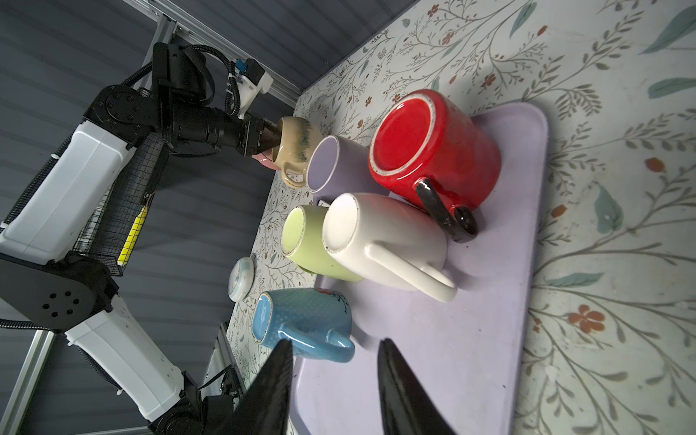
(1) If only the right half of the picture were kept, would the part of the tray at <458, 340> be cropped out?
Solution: No
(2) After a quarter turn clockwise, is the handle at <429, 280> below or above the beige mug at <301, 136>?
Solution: Below
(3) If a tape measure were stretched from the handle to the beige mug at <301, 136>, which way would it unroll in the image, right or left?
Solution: Left
